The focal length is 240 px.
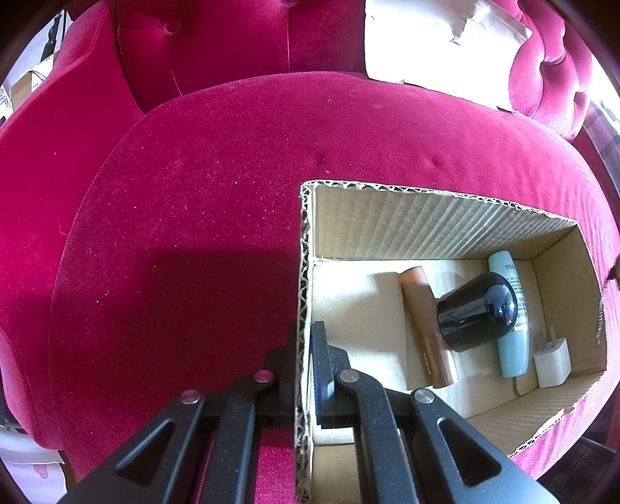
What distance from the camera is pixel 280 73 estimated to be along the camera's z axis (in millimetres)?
283

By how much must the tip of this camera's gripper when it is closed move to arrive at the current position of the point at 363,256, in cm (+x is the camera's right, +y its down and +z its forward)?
(3.4, -4.1, 1.0)

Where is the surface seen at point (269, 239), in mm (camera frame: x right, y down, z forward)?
(-25, -18, 156)

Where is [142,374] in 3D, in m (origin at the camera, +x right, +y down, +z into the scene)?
(-0.111, 0.073, 0.121)

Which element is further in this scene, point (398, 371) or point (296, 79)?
point (296, 79)

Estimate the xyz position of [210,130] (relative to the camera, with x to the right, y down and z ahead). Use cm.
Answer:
(-10.3, -14.5, 21.1)

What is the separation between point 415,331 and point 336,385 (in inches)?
3.03

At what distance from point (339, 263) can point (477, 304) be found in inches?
3.37

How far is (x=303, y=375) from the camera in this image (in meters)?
0.071

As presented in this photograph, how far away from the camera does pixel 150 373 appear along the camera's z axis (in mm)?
122

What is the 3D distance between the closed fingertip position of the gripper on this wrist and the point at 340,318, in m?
0.021

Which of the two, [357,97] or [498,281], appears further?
[357,97]

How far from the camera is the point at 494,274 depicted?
100 millimetres

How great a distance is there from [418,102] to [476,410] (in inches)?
12.79

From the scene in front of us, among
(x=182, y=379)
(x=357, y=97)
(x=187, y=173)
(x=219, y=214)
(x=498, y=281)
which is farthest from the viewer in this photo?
(x=357, y=97)

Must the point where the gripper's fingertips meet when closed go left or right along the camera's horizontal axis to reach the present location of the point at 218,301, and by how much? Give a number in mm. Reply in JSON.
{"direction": "left", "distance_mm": 55}

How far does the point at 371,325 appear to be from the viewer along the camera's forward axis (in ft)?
0.434

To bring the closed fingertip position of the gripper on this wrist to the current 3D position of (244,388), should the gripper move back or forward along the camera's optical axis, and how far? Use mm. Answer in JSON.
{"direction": "back", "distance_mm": 60}

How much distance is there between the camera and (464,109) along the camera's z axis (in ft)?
0.752

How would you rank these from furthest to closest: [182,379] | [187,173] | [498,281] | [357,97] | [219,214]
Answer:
[357,97]
[187,173]
[219,214]
[182,379]
[498,281]

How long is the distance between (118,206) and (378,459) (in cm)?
27.0

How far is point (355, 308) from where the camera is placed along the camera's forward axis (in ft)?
0.448

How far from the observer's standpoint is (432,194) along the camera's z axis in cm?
8.8

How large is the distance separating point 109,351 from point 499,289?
0.256 m

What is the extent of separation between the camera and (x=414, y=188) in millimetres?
88

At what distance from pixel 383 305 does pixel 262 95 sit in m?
0.272

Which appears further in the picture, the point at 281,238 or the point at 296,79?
the point at 296,79
